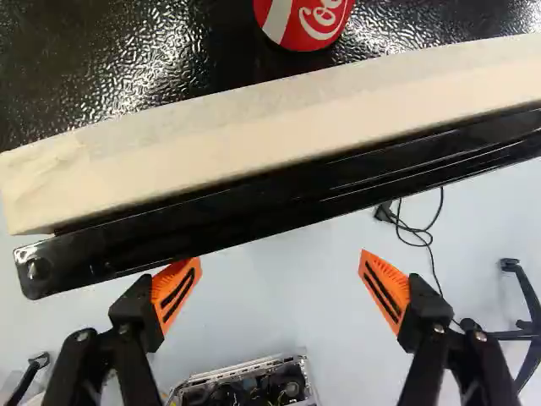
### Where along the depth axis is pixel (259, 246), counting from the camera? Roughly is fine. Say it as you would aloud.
eighty-nine centimetres

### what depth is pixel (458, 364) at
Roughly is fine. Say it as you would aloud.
ten centimetres

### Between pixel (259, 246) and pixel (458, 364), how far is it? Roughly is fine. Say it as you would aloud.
eighty-one centimetres

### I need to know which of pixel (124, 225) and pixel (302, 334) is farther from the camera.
pixel (302, 334)

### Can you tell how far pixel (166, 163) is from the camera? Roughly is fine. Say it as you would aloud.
twelve centimetres

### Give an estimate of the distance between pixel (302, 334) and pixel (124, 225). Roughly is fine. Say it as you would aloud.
ninety-eight centimetres

